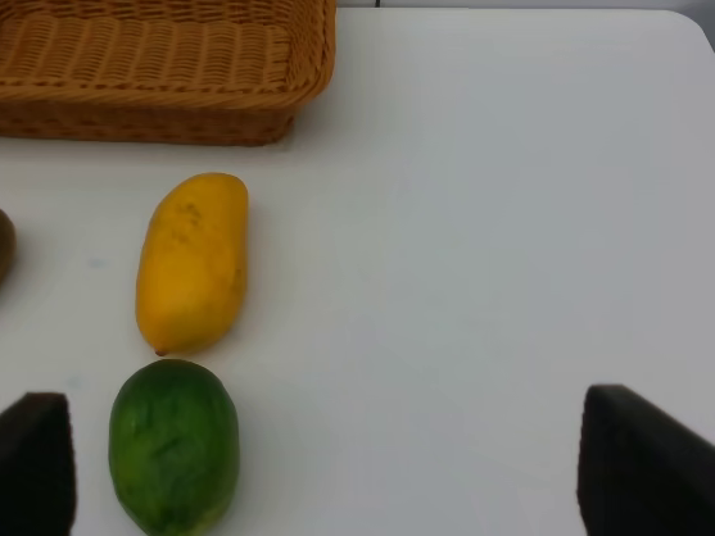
Q1. If something struck the mango on its right as seen in the photo, would the mango move toward the middle or the edge of the frame?
A1. The edge.

Q2. Which side of the mango do I nudge, left or right, so it ends up farther from the middle of the image?
A2. Right.

Q3. With x increasing rightward, is the step dx from the image centre to the tan basket at pixel (113, 113) positive?
A3. No.

